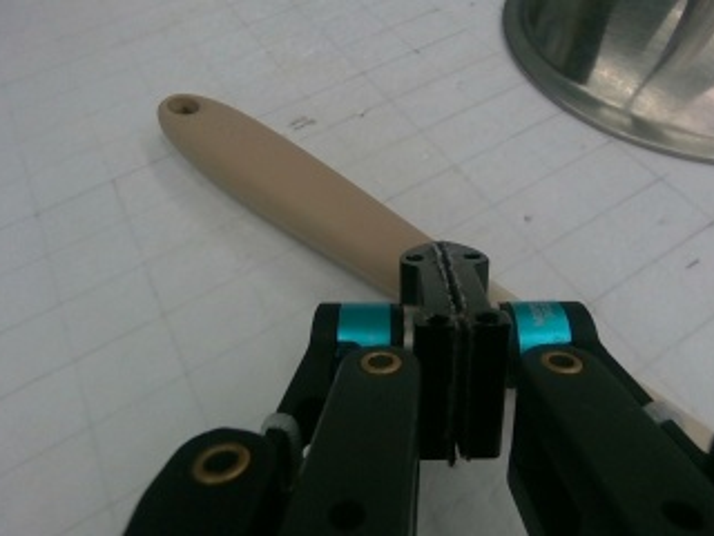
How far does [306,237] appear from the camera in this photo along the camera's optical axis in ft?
0.426

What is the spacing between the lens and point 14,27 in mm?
224

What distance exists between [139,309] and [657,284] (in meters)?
0.137

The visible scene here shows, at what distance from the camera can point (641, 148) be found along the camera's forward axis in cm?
14.6

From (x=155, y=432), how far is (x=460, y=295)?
8.1cm

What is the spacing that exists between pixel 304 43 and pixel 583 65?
0.107 metres

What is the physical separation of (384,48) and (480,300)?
14.5cm

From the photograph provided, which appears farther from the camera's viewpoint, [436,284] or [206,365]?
[206,365]

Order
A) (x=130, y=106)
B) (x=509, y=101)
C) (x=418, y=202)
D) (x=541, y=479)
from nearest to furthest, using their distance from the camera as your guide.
1. (x=541, y=479)
2. (x=418, y=202)
3. (x=509, y=101)
4. (x=130, y=106)

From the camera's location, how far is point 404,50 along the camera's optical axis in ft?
0.613

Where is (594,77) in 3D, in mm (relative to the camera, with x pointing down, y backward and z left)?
(-65, -160, -81)

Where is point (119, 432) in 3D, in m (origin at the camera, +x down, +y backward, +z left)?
(0.038, -0.116, 0.055)

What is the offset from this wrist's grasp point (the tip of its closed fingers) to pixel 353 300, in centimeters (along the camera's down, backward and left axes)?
(0.1, -0.7, 1.7)

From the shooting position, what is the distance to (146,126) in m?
0.177

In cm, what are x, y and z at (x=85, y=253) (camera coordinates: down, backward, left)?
(-0.4, -14.8, 7.9)

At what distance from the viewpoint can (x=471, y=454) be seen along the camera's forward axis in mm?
75

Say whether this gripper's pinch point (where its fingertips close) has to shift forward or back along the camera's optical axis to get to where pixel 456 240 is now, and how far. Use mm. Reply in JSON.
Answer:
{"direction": "forward", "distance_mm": 23}

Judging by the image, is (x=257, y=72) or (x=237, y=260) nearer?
(x=237, y=260)

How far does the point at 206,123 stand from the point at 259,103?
1.09 inches

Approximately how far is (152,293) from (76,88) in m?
0.109

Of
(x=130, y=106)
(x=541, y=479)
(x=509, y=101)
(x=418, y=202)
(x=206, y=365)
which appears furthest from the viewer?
(x=130, y=106)

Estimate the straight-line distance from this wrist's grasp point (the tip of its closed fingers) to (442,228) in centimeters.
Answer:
3.3

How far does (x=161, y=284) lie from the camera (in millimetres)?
138

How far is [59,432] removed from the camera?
0.118 meters

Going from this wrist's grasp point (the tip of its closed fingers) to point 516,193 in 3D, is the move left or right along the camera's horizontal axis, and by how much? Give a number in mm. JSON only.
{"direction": "right", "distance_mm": 31}

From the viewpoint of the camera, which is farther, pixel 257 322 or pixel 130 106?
pixel 130 106

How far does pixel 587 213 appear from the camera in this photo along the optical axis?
135 millimetres
